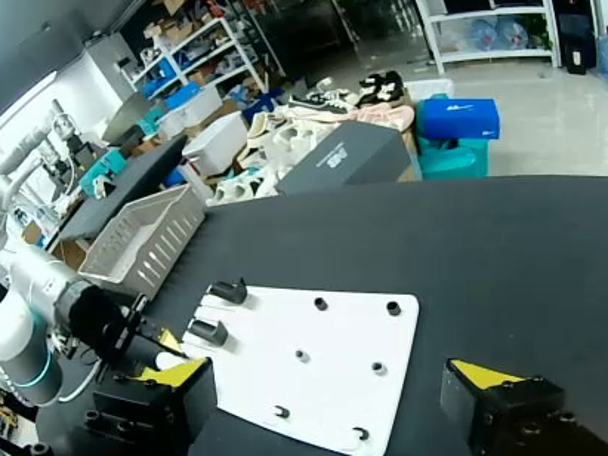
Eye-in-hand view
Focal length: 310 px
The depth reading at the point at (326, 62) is 4.22 m.
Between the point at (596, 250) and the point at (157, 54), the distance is 4.89 m.
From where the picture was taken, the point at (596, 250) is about 0.21 m away.
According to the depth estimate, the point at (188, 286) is 0.49 m from the camera.
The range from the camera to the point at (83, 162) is 1.27 m.
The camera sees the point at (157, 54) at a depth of 3.62 m.
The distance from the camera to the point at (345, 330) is 0.29 m.
